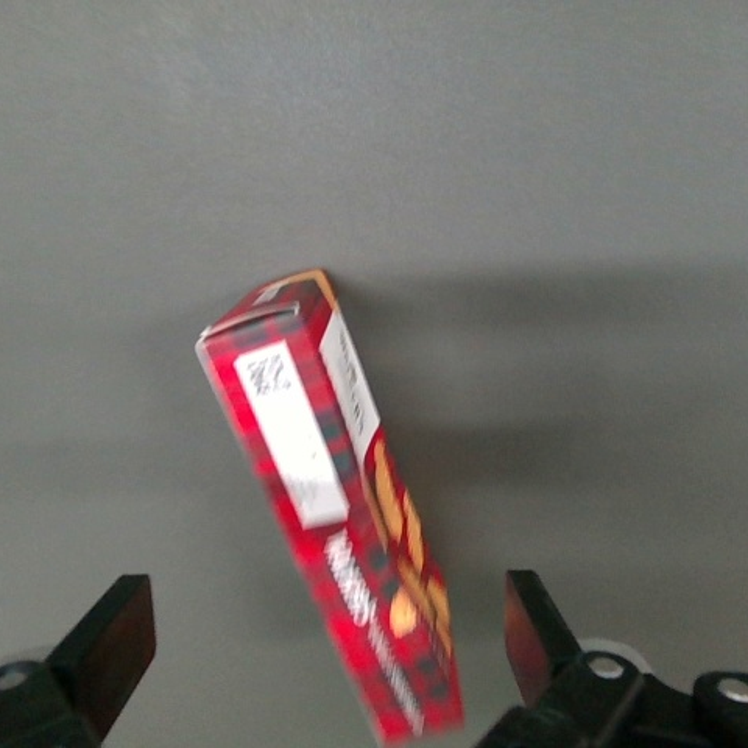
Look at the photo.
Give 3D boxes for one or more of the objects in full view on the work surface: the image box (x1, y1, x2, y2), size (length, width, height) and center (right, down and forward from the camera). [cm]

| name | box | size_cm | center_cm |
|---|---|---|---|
| red cookie box | [196, 270, 463, 743] | [21.2, 4.2, 10.6] | [-0.8, 5.6, 29.4] |

